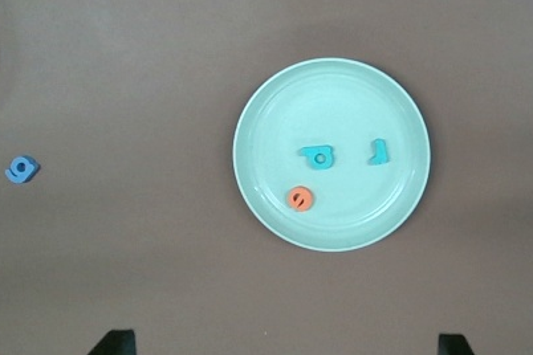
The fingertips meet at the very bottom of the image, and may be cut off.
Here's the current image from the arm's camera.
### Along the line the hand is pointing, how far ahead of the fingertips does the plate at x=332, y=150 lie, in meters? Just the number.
0.377

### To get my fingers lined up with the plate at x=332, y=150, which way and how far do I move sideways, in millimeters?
21 right

